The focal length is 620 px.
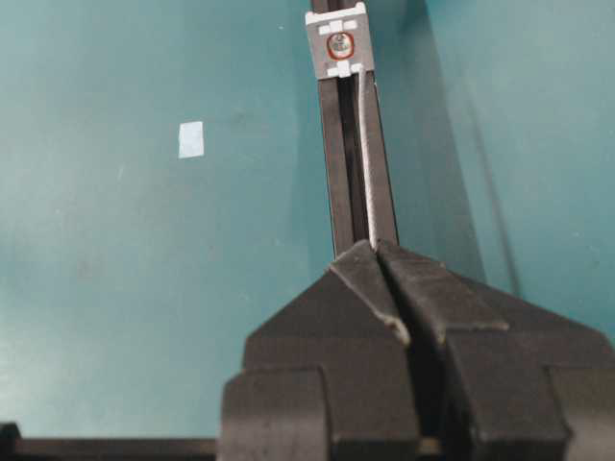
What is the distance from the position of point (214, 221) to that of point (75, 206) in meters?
0.06

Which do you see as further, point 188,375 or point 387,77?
point 387,77

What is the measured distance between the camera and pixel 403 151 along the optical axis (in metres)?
0.24

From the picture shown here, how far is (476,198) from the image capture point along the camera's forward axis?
9.01 inches

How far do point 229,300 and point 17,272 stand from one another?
3.59 inches

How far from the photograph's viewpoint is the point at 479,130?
24.2 cm

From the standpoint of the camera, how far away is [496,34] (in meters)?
0.26

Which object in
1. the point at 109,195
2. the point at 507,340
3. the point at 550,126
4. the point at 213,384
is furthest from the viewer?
the point at 109,195

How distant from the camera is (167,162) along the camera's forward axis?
262 mm

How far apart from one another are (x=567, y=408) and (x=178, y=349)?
169 millimetres

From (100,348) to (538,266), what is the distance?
0.520 ft

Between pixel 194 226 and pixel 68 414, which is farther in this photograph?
pixel 194 226

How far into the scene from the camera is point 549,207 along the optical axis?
0.727ft

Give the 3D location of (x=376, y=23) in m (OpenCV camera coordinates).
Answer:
(0.032, -0.096, 0.277)

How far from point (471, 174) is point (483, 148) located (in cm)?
1.3

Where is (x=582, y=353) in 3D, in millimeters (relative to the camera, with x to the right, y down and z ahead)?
(37, 15, 82)

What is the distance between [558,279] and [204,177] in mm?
140

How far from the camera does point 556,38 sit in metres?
0.25

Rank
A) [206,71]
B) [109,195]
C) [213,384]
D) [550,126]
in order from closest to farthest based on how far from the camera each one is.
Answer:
[213,384], [550,126], [109,195], [206,71]

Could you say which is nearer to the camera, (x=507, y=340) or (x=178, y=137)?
(x=507, y=340)

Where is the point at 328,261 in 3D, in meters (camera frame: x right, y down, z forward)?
(0.009, 0.008, 0.228)

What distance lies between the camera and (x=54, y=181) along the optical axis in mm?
269

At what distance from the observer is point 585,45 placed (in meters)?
0.25
